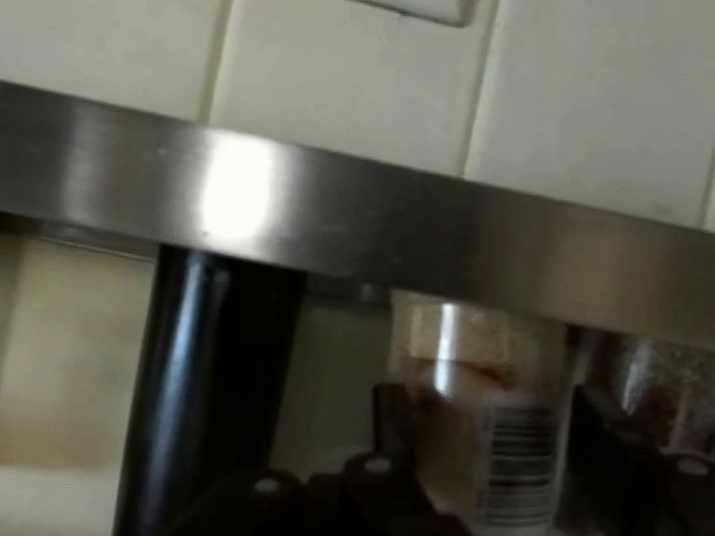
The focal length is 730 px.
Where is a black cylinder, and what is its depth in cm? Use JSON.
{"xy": [223, 299], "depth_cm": 18.3}
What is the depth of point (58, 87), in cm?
22.7
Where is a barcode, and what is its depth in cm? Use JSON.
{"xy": [522, 429], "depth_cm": 16.7}
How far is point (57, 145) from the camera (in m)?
0.144
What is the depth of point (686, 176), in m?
0.246
